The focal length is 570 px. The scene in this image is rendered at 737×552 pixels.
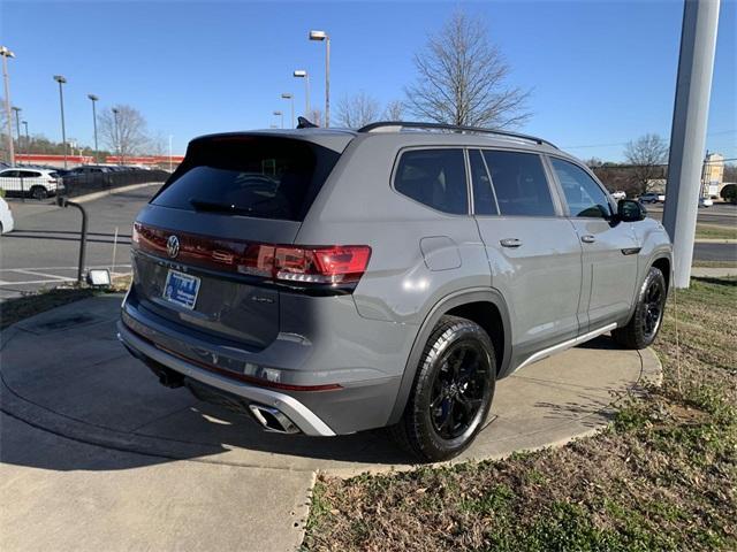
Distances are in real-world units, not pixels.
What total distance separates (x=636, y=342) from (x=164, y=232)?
4404mm

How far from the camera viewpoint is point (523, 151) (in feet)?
13.1

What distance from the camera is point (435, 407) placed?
10.5ft

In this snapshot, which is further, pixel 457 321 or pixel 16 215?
pixel 16 215

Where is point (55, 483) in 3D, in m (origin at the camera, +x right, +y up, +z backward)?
(-1.65, -1.10, -3.01)

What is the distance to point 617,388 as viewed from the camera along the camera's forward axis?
4.52 meters

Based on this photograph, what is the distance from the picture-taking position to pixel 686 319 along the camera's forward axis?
705cm

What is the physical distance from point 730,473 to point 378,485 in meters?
2.01

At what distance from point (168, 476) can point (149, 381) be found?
1.45 meters

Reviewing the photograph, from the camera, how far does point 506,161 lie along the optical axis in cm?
380

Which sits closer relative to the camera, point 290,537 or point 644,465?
point 290,537

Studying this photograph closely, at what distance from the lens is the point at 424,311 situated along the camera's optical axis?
9.43ft

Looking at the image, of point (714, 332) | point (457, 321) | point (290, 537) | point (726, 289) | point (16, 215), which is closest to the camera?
point (290, 537)

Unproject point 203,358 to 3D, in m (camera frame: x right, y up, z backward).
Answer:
(-0.82, -0.41, -2.82)

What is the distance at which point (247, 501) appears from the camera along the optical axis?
287 centimetres

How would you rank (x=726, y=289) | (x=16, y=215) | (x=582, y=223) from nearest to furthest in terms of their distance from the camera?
(x=582, y=223) < (x=726, y=289) < (x=16, y=215)

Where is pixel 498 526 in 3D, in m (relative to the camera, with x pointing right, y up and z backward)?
(0.61, -1.18, -2.69)

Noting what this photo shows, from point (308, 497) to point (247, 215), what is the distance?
1455 millimetres

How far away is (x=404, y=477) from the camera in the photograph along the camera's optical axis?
3.11 m

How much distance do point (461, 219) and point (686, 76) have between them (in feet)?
23.8

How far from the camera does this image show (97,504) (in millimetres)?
2828

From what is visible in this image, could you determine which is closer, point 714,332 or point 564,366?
point 564,366

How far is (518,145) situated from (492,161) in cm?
42
